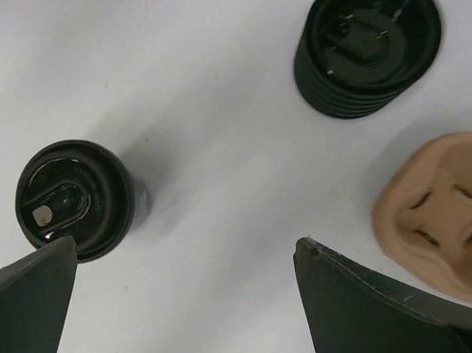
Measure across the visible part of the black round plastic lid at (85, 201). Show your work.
True size ≈ 8.4 cm
Endpoints: (19, 178), (131, 218)
Apparent size = sqrt((131 - 19)^2 + (218 - 178)^2) = 119 px
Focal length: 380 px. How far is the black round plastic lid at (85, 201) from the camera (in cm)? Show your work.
Depth = focal length * true size / apparent size = 380 * 8.4 / 119 = 26.8 cm
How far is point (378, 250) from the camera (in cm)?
32.2
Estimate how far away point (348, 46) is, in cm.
27.2
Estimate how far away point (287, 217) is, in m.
0.337
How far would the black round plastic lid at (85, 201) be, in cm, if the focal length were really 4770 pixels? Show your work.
Depth = focal length * true size / apparent size = 4770 * 8.4 / 119 = 336.7 cm
